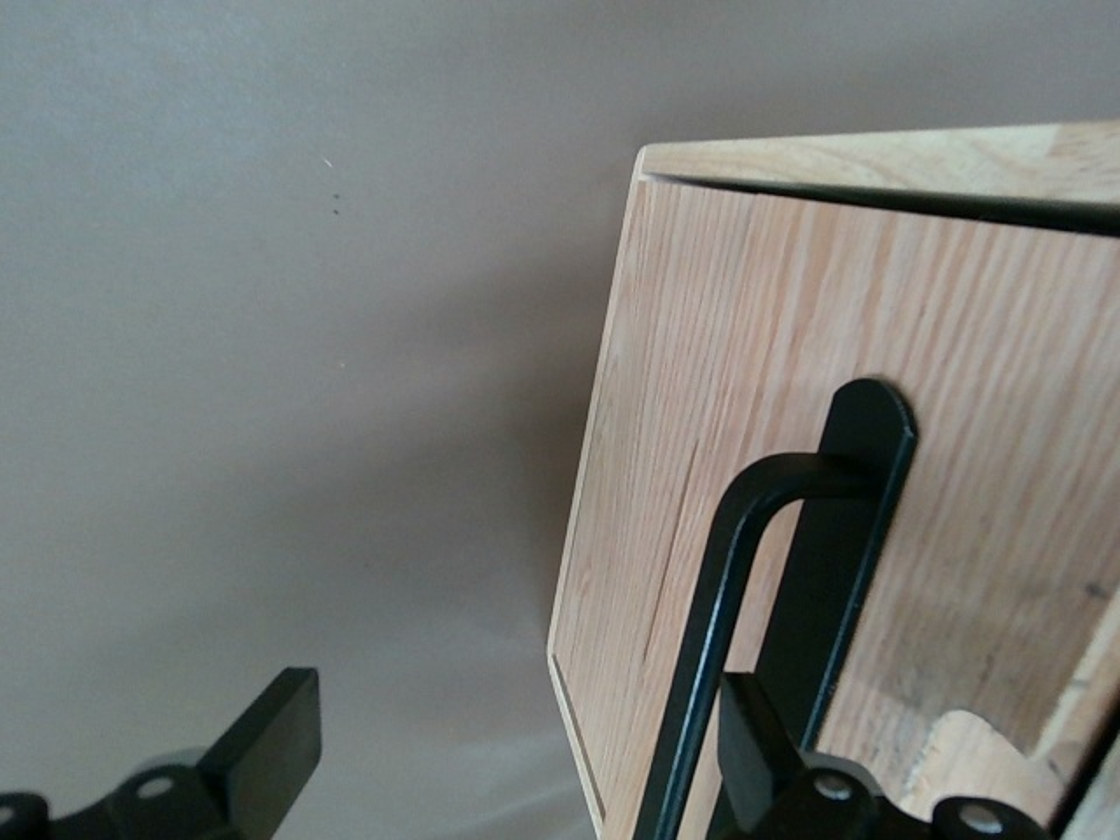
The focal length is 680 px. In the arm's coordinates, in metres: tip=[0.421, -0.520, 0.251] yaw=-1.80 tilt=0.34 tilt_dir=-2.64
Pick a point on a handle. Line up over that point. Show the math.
Handle: pixel (770, 508)
Where the gripper would land: (438, 353)
Offset right in the picture: about 0.059 m
Offset up in the picture: about 0.035 m (measured in the arm's xy plane; from this camera angle, the point appears below the landing spot)
Picture right, in the arm's axes = (cos(yaw), sin(yaw)) = (cos(-1.80), sin(-1.80)) = (-0.227, -0.974)
Picture up, in the arm's axes = (-sin(yaw), cos(yaw)) = (0.974, -0.227)
Move = offset right * picture right + offset up * picture up = 0.059 * (-0.227, -0.974) + 0.035 * (0.974, -0.227) = (0.021, -0.065) m
Target = tip + move = (0.421, -0.520) + (0.021, -0.065) = (0.442, -0.585) m
Distance to move = sqrt(0.021^2 + (-0.065)^2) = 0.068 m
Lined up before the move (within 0.02 m)? 0.068 >= 0.02, so no
